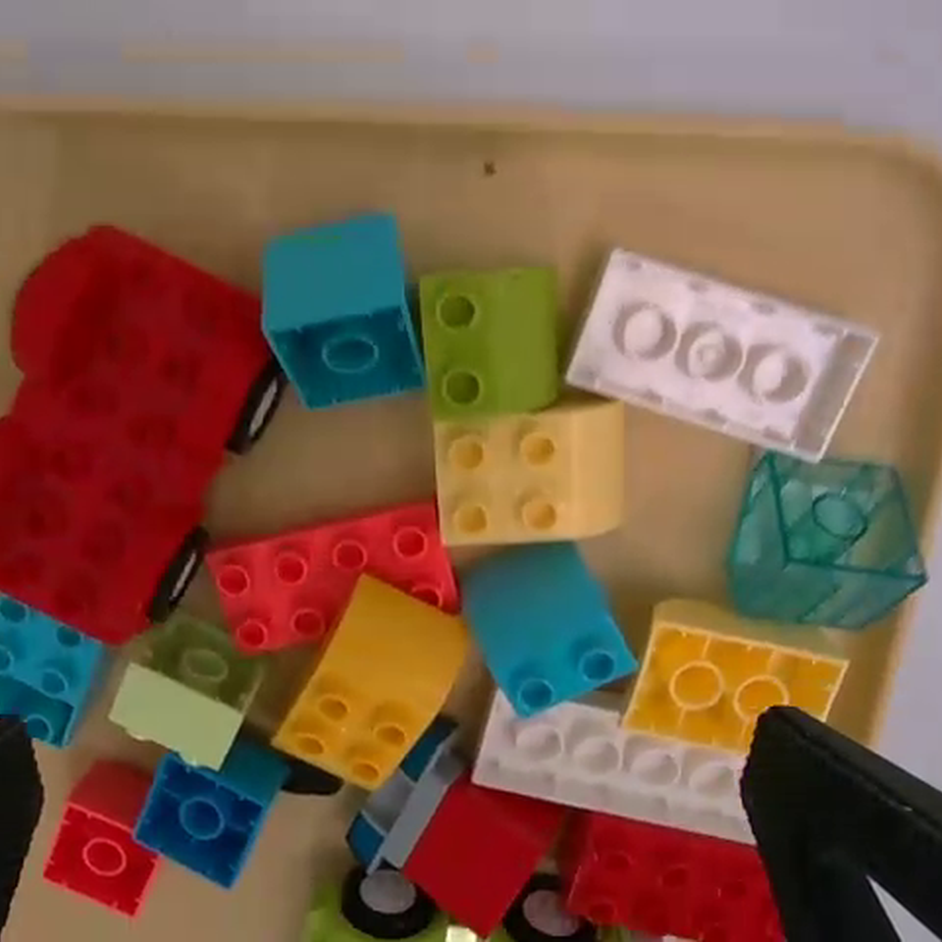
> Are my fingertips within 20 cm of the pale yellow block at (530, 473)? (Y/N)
Y
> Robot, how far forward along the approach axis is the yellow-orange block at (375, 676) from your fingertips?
~79 mm
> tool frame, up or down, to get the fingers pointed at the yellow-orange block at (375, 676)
down
